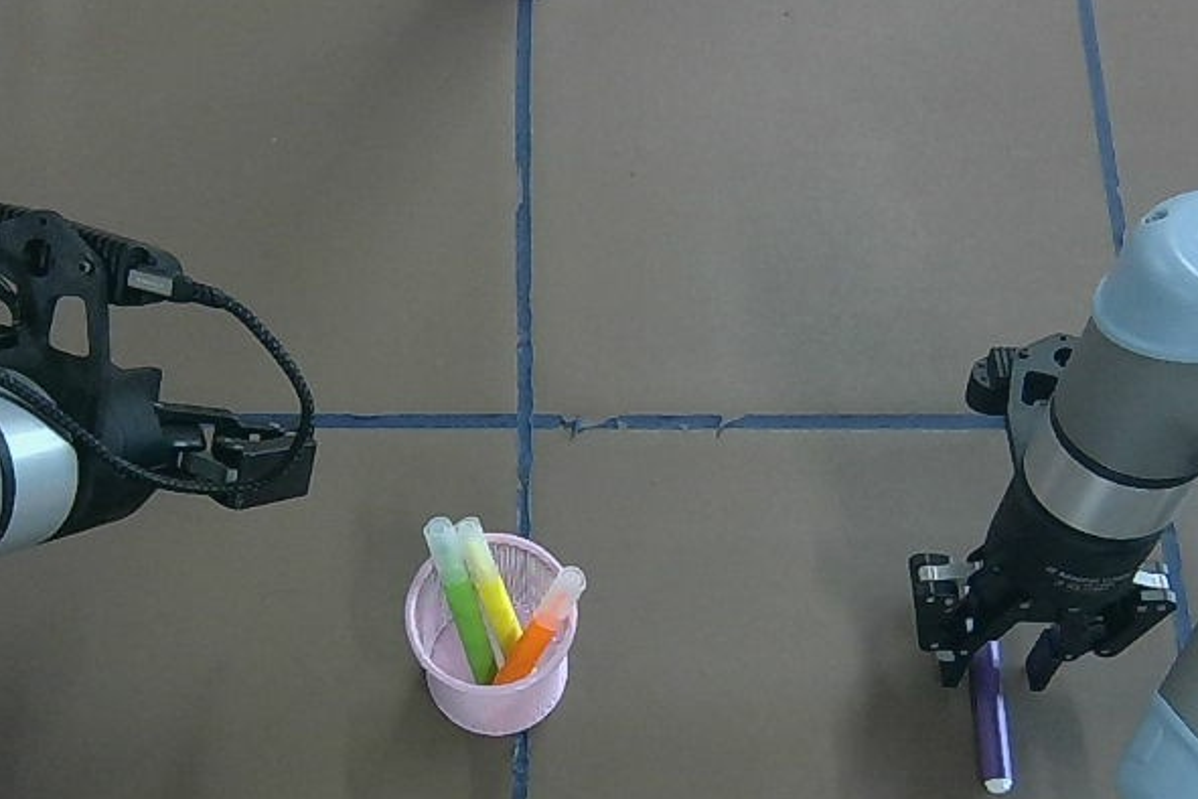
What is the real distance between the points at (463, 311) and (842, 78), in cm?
31.9
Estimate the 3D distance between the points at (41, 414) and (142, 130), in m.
0.50
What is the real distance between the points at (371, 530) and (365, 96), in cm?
32.8
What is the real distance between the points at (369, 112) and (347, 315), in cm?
15.9
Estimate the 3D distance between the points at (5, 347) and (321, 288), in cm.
39.1
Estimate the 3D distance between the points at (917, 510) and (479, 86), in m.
0.42
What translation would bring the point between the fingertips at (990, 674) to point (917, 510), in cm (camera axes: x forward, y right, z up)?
4.9, -3.0, 9.9
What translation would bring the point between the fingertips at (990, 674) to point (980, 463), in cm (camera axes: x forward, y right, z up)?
5.9, 1.2, 12.9
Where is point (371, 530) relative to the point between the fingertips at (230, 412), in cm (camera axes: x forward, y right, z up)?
13.0, 5.7, -5.6
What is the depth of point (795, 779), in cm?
81.8
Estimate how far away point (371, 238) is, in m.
0.94
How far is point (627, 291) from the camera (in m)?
0.93
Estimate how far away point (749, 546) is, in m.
0.87
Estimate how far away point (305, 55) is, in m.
1.00
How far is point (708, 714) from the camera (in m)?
0.83
